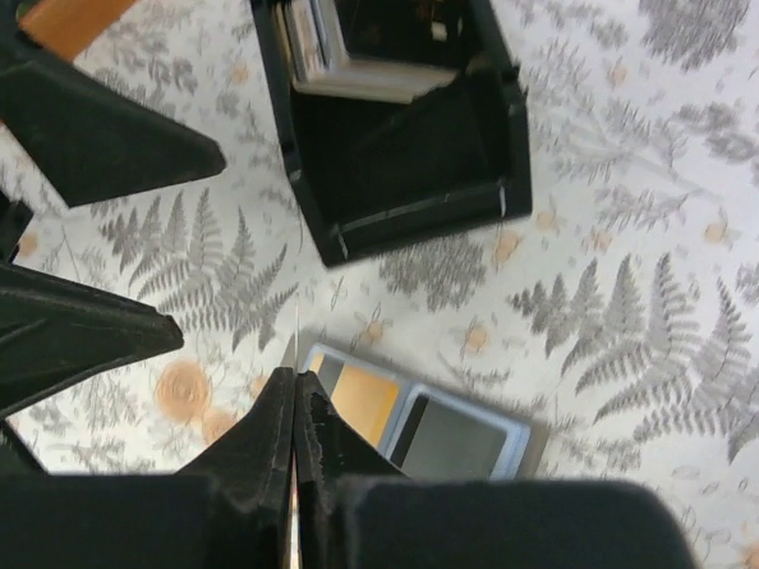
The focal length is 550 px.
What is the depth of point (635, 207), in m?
0.315
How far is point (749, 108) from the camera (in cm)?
30.6
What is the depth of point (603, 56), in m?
0.329
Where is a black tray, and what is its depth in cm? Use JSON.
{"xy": [408, 173], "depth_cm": 34.8}
